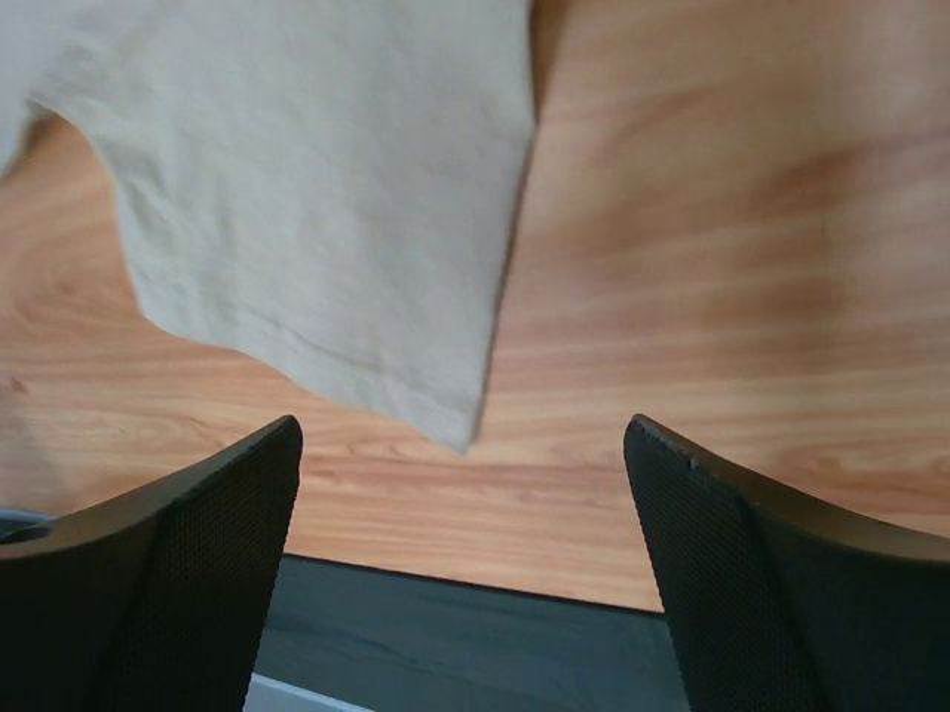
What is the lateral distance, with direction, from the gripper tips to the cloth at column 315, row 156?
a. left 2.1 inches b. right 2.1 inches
a
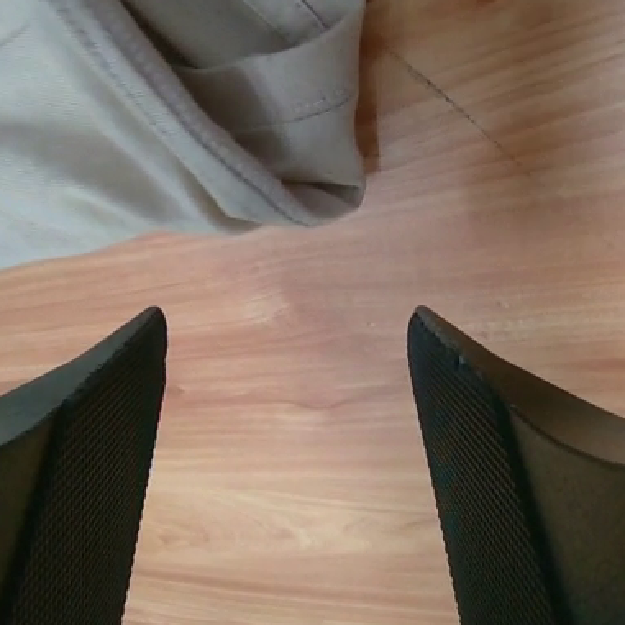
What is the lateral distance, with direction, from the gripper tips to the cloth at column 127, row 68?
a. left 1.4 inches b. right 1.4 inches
a
